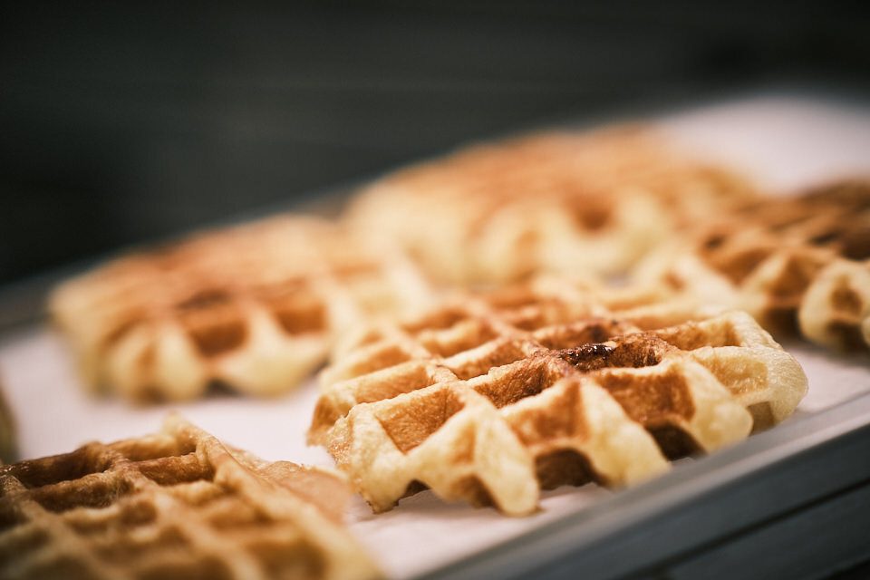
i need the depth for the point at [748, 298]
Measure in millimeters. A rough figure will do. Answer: 271 millimetres.
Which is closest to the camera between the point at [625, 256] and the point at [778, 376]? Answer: The point at [778, 376].
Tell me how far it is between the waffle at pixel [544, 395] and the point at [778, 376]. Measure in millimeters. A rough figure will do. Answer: 49 millimetres.
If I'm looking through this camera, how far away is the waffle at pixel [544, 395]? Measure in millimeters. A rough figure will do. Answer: 228 millimetres.
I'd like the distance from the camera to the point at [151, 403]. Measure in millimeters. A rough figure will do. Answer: 295 millimetres.
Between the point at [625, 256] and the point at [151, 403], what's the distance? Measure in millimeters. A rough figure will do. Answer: 150 millimetres.
